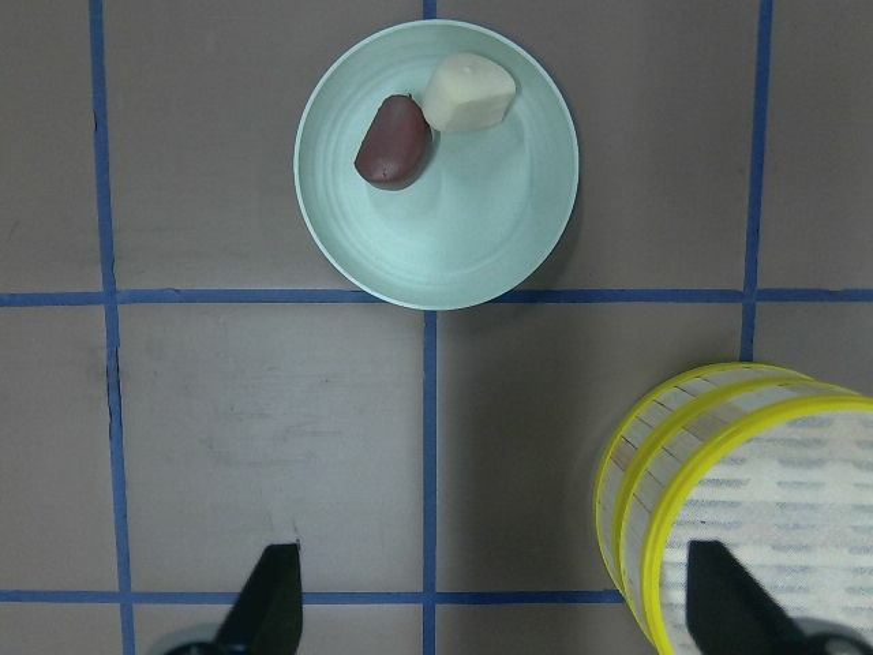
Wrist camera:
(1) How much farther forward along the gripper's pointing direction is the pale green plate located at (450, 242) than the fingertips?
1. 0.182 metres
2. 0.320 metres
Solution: 2. 0.320 metres
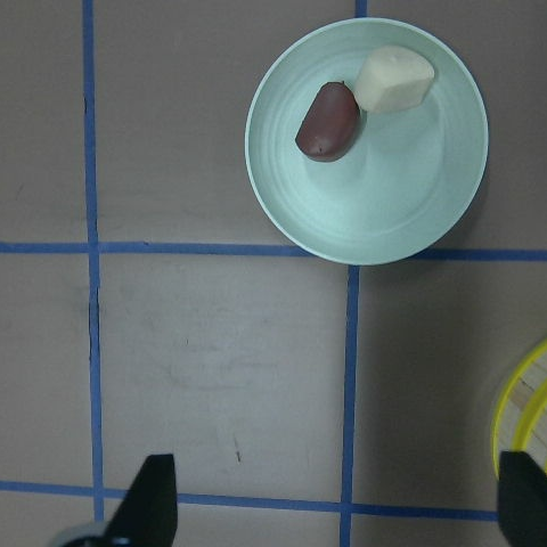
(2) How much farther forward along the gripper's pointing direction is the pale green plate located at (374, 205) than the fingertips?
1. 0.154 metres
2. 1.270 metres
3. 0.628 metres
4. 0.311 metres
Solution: 4. 0.311 metres
